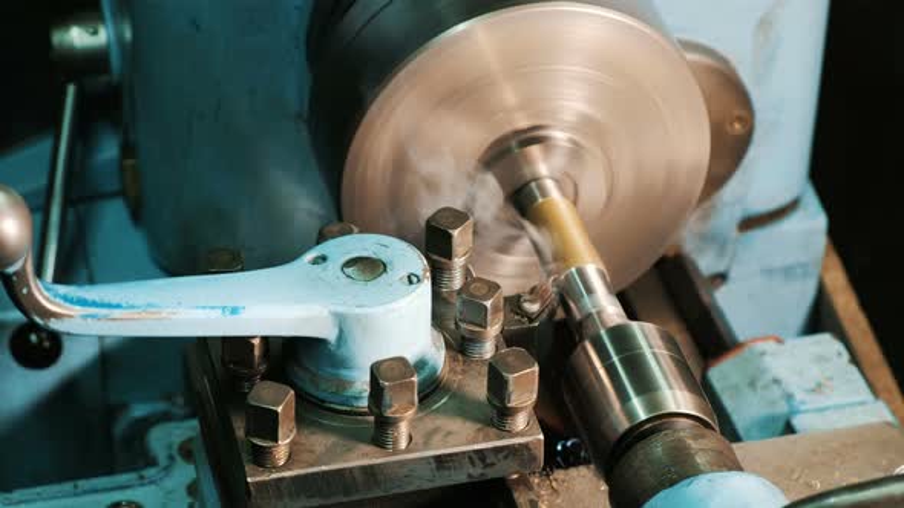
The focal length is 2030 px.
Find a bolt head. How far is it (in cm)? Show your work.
Position in the image: (393, 387)
Edge pixels: (393, 357), (393, 416)
Apparent size = 416 - 357 = 59 px
Physical size ~ 2.7 cm
Distance from the camera = focal length * physical size / apparent size = 2030 * 2.7 / 59 = 92.9 cm
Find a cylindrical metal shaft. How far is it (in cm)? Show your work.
Position in the image: (58, 185)
Edge pixels: (45, 279), (72, 83)
Apparent size = sqrt((72 - 45)**2 + (279 - 83)**2) = 198 px
Physical size ~ 12.2 cm
Distance from the camera = focal length * physical size / apparent size = 2030 * 12.2 / 198 = 125.1 cm
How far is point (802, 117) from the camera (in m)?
1.289
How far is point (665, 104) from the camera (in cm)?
108.4
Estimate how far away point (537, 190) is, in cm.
106.6
